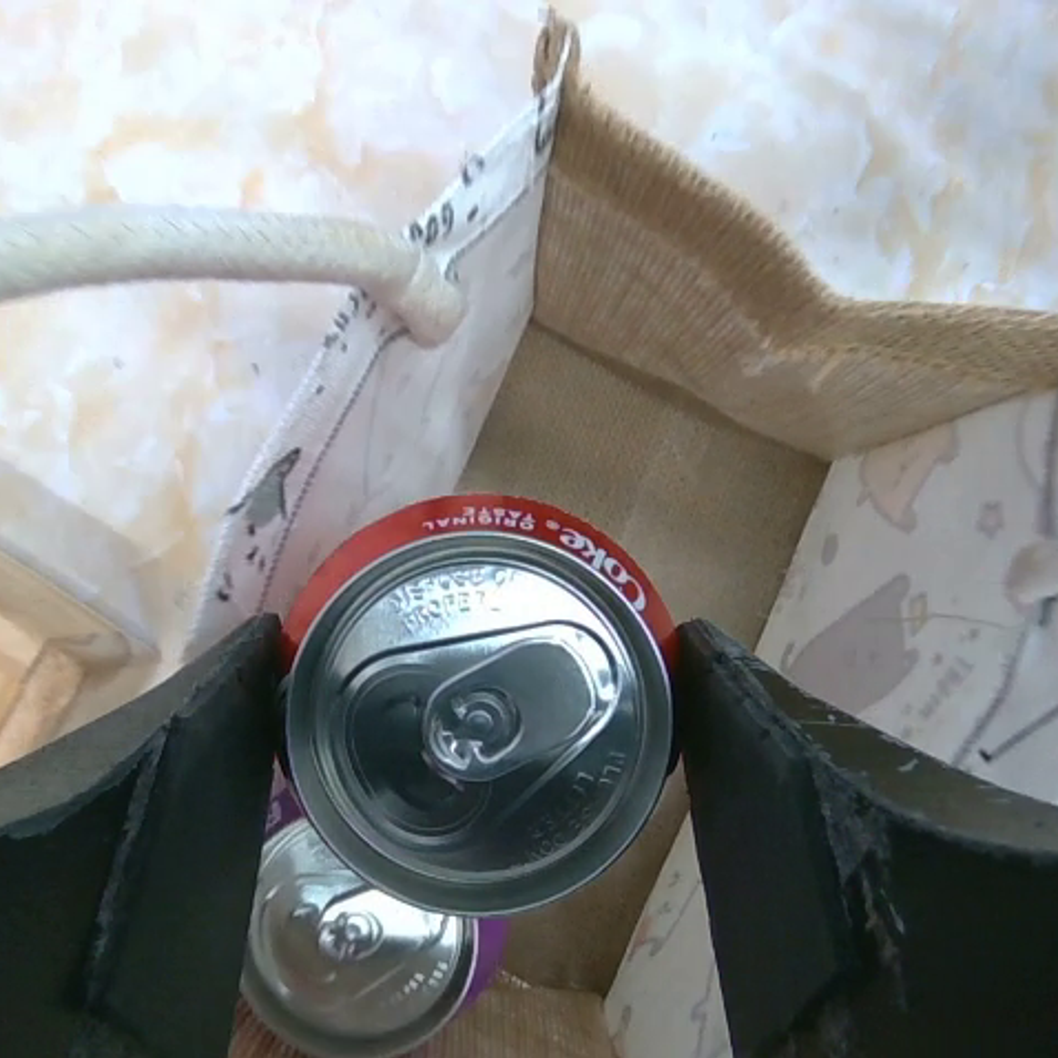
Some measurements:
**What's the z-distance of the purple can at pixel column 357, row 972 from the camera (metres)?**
0.183 metres.

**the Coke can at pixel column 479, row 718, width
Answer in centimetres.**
5.4 centimetres.

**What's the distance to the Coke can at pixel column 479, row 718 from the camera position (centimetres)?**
12.0 centimetres.

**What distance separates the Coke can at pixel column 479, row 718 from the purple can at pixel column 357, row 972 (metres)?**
0.096 metres.

